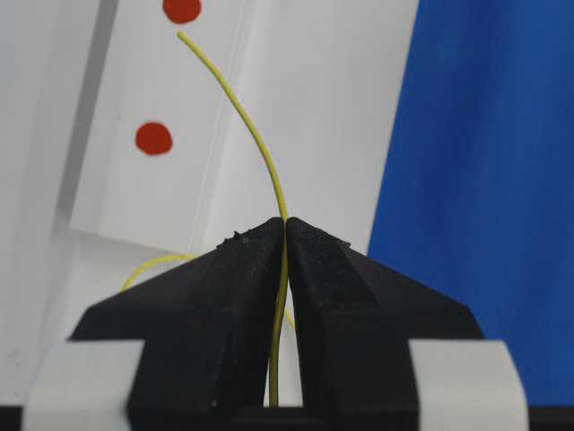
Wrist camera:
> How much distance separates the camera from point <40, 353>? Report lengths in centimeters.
Around 27.7 centimetres.
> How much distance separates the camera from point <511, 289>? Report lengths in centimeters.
Around 30.5 centimetres.
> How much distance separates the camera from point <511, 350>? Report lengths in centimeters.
Around 30.6 centimetres.
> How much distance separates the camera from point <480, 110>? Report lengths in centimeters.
Around 30.2 centimetres.
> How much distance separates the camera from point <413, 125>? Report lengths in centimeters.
Around 30.1 centimetres.
